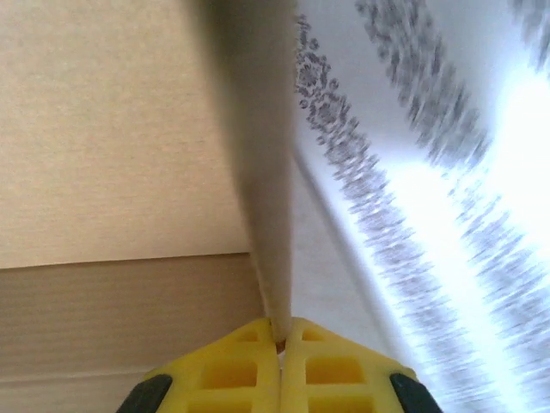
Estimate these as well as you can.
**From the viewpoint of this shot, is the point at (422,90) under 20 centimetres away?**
no

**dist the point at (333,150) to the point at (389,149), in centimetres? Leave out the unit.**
8.4

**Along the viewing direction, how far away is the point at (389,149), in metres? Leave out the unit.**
0.459

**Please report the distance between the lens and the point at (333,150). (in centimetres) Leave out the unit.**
50.6

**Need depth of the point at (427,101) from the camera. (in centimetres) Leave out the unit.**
40.8

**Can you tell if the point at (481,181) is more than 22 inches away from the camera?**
no

